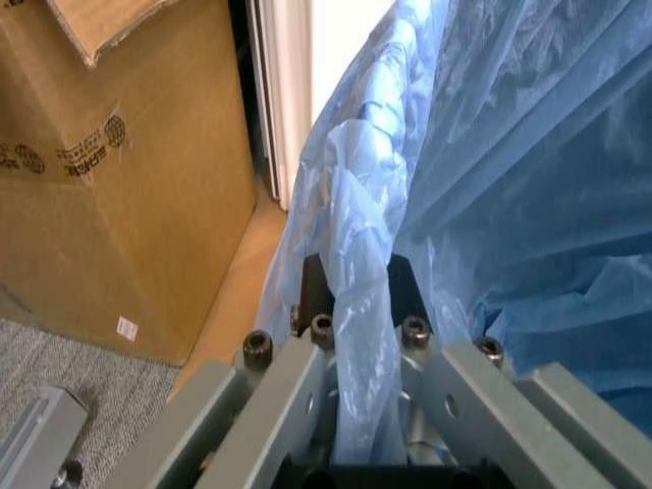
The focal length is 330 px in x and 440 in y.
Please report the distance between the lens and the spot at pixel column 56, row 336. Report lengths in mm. 579 mm
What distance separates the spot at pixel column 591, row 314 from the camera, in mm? 207 mm
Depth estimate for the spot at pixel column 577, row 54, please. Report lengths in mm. 165 mm
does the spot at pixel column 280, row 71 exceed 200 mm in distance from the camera Yes
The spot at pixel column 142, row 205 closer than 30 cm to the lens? No
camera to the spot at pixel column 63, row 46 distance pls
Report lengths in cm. 29.1 cm
